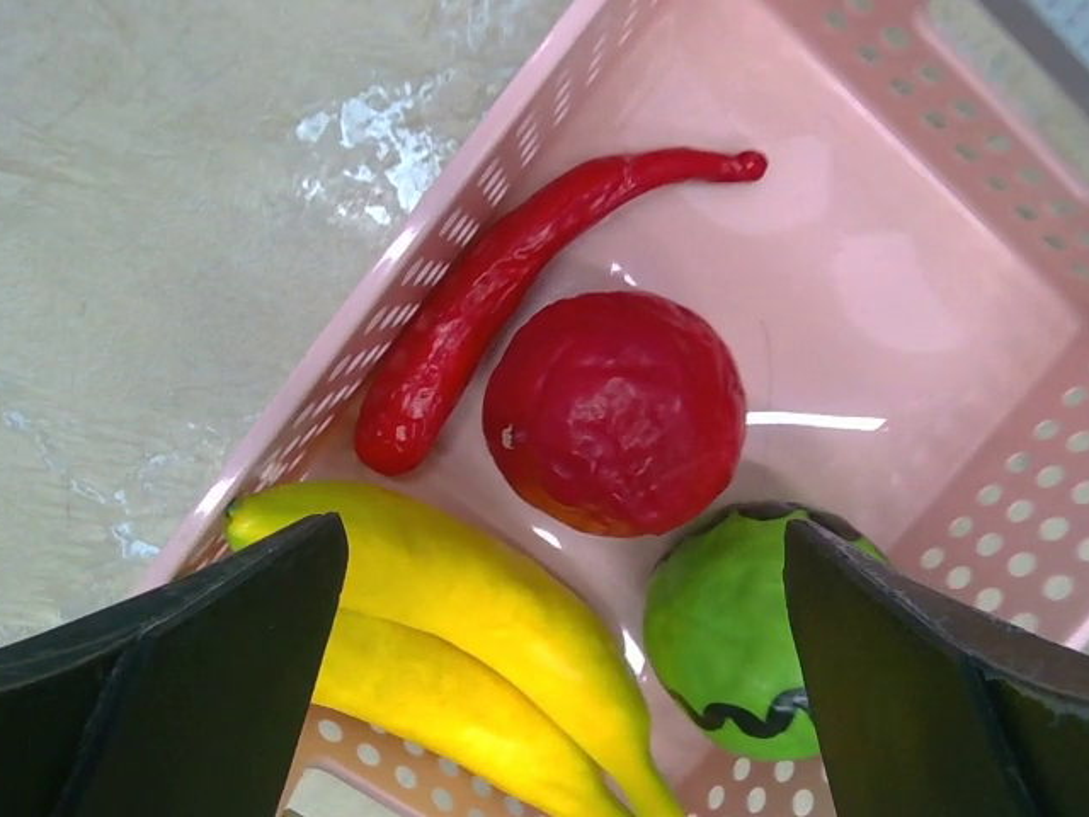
distance from the green fruit at <727, 630> to the red chili at <497, 290>	0.12 m
the round red fruit at <615, 409> est. width	0.07 m
estimated depth of the round red fruit at <615, 409>	0.19 m
